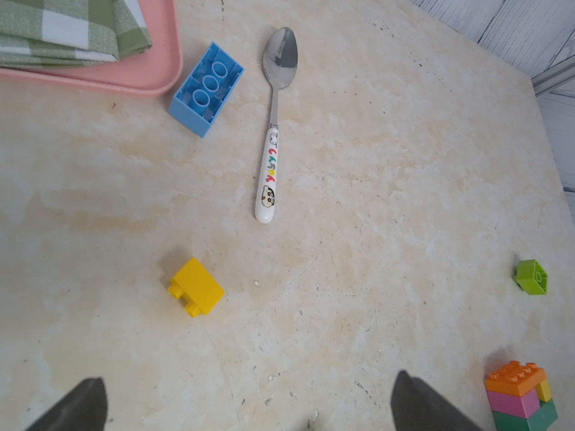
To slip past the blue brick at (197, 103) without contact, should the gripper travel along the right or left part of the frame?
Right.
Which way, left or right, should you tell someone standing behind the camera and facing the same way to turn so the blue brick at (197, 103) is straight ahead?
Left.
